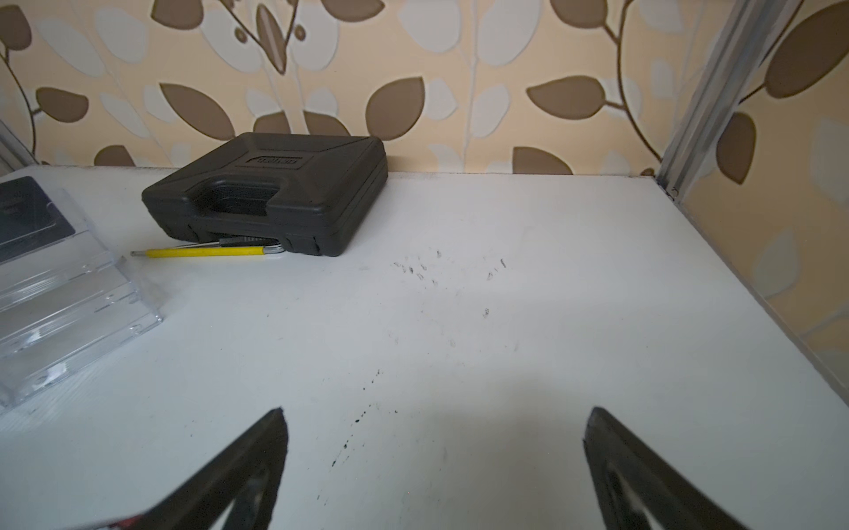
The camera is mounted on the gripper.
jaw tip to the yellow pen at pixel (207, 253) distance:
0.36 metres.
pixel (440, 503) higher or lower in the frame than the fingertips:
Lower.
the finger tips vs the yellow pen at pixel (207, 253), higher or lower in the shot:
Lower.
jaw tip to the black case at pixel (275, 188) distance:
0.32 metres.
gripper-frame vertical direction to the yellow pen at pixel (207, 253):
Down.
